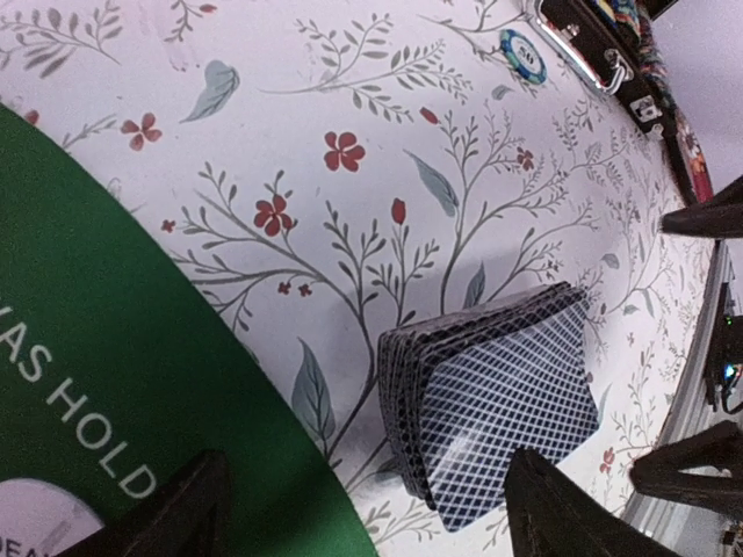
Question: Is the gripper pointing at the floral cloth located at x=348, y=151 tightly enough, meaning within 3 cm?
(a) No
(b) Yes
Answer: a

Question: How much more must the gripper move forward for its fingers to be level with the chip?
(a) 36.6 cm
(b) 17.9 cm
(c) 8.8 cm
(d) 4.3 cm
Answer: b

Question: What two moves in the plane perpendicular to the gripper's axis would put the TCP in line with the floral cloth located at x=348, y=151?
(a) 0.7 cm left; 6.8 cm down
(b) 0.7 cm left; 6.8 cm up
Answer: b

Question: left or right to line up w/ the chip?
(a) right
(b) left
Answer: a

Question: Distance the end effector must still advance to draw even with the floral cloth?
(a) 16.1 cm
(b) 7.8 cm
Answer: b

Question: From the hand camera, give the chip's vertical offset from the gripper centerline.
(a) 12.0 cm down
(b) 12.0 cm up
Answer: b

